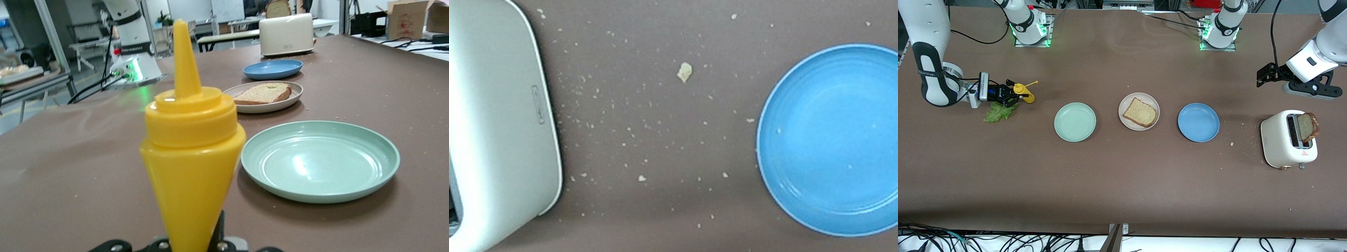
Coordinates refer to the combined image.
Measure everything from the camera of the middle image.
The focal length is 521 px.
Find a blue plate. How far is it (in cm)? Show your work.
Position in the image: (855, 138)
Opposite edges: (854, 45), (854, 236)
Apparent size = 236 − 45 = 191 px
True size ≈ 20.0 cm
Distance from the camera = focal length × true size / apparent size = 521 × 20.0 / 191 = 54.6 cm
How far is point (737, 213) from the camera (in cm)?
56.6
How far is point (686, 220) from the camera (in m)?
0.566
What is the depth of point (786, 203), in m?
0.546
